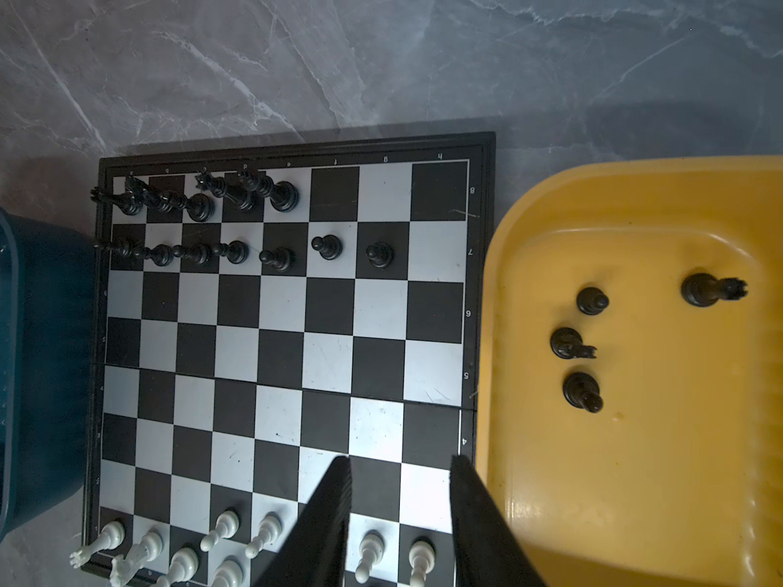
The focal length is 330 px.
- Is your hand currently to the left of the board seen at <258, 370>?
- No.
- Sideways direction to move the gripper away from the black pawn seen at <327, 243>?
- Right.
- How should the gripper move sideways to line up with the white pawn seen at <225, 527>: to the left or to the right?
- Left.
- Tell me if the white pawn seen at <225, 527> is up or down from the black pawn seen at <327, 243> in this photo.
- Down.
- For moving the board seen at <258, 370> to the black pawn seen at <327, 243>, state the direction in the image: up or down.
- Up.
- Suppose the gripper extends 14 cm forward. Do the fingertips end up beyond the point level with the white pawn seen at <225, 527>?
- Yes.
